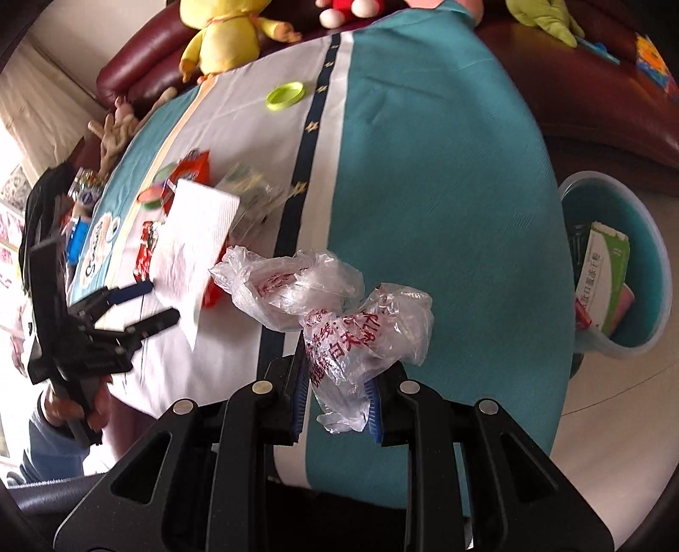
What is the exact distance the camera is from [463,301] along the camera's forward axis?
0.152 meters

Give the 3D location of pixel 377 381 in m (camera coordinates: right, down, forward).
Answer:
(0.014, 0.035, 0.080)

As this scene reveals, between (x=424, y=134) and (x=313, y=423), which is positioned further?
(x=424, y=134)

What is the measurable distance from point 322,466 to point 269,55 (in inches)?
27.37

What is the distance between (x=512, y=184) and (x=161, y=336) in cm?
35.7

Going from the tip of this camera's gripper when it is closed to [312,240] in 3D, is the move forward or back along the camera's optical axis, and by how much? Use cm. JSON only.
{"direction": "forward", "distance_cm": 7.4}

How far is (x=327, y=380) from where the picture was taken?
90 millimetres

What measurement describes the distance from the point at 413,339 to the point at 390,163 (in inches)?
6.64

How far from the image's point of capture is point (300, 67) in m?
0.338

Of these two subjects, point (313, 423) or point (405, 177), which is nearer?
point (313, 423)

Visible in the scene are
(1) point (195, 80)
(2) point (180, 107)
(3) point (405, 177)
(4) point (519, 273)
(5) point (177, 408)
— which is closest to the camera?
(5) point (177, 408)

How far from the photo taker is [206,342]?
0.204 meters

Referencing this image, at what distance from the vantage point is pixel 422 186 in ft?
0.619

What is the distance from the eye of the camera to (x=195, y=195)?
0.212 meters

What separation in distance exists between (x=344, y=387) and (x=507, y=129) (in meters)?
0.253

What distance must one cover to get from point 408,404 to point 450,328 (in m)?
0.094

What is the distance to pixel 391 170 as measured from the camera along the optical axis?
0.664 feet

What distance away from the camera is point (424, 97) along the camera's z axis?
8.83 inches

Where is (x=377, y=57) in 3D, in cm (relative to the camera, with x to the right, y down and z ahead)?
(6.2, -32.1, 28.4)

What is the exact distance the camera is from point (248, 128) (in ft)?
0.986

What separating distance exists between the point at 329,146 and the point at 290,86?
170mm

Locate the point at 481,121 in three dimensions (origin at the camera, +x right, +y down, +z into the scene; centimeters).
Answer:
(14.1, -14.8, 19.2)

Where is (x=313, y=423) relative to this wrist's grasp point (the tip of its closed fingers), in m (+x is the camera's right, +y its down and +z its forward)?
(-0.016, 0.064, 0.026)

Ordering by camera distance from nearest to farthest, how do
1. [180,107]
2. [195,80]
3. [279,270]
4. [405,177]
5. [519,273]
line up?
1. [279,270]
2. [519,273]
3. [405,177]
4. [180,107]
5. [195,80]

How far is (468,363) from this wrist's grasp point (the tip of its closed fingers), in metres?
0.083

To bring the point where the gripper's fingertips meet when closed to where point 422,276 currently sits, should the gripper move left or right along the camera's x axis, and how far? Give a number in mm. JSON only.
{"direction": "right", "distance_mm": 56}

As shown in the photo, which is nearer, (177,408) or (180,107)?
(177,408)
